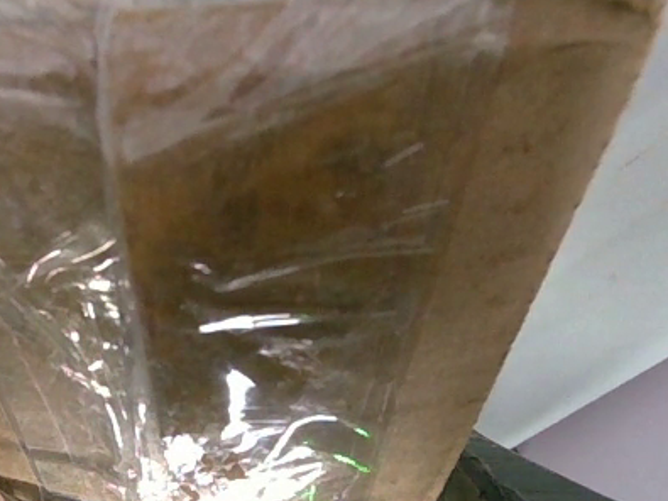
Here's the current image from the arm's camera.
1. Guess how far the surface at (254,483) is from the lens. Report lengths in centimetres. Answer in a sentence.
Looking through the camera, the surface at (254,483) is about 8.7 centimetres away.
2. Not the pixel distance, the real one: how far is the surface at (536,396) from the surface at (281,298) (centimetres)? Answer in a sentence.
The distance separating the surface at (536,396) and the surface at (281,298) is roughly 63.1 centimetres.
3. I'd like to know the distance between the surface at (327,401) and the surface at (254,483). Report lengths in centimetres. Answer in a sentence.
The estimated distance from the surface at (254,483) to the surface at (327,401) is 1.8 centimetres.
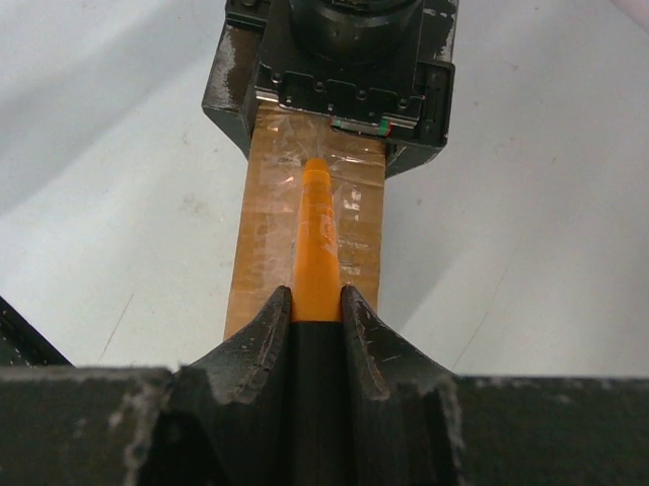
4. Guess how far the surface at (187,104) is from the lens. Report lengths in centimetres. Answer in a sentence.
Looking through the camera, the surface at (187,104) is about 42.0 centimetres away.
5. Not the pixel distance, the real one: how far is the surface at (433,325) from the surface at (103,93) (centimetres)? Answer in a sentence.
The distance separating the surface at (433,325) and the surface at (103,93) is roughly 38.2 centimetres.
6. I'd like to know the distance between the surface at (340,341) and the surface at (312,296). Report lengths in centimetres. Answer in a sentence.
The estimated distance from the surface at (312,296) to the surface at (340,341) is 1.9 centimetres.
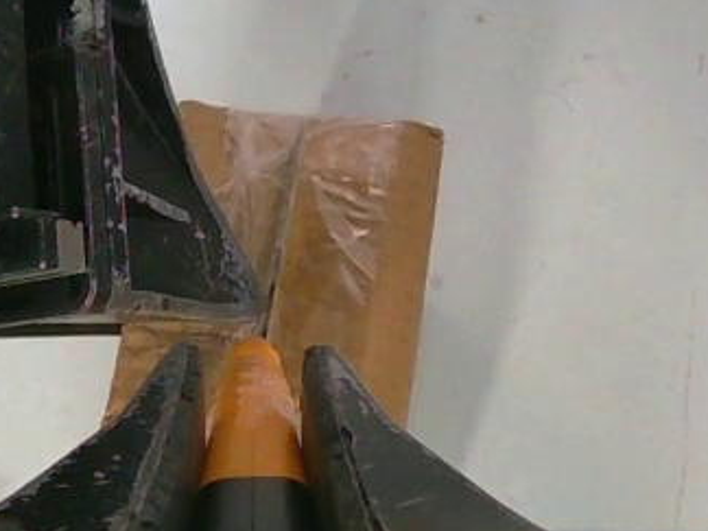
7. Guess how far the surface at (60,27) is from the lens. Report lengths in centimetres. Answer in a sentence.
Looking through the camera, the surface at (60,27) is about 17.8 centimetres away.
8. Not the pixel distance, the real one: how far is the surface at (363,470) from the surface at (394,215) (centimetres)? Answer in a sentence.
The distance separating the surface at (363,470) and the surface at (394,215) is roughly 15.7 centimetres.
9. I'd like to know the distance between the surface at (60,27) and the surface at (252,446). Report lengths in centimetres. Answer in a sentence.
The estimated distance from the surface at (252,446) to the surface at (60,27) is 10.5 centimetres.
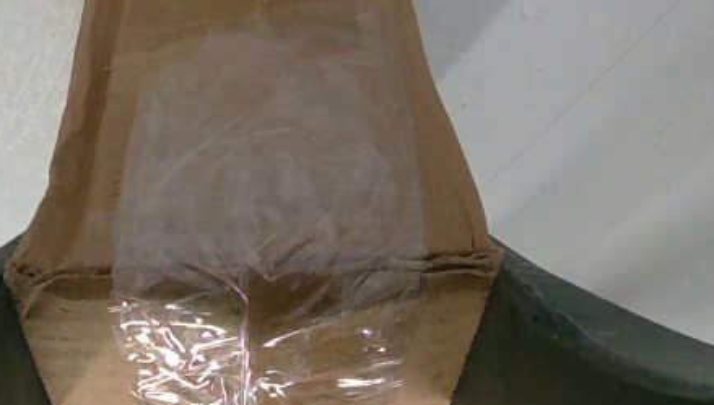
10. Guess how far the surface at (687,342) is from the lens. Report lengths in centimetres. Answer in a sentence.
Looking through the camera, the surface at (687,342) is about 9.1 centimetres away.
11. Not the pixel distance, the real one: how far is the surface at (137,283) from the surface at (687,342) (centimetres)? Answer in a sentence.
The distance separating the surface at (137,283) and the surface at (687,342) is roughly 7.3 centimetres.
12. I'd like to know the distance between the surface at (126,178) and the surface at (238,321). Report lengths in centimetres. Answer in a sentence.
The estimated distance from the surface at (238,321) to the surface at (126,178) is 3.0 centimetres.
